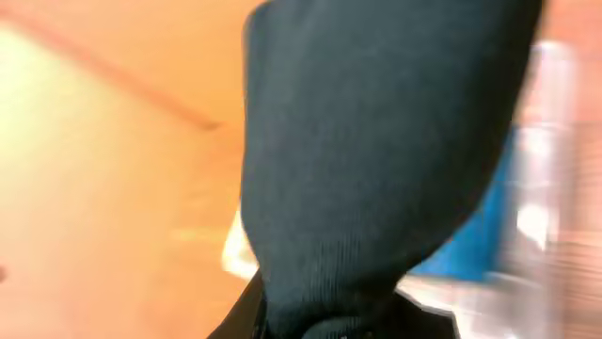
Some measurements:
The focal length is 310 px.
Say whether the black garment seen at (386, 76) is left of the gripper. No
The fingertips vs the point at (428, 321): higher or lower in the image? Higher
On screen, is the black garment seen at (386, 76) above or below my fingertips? Above
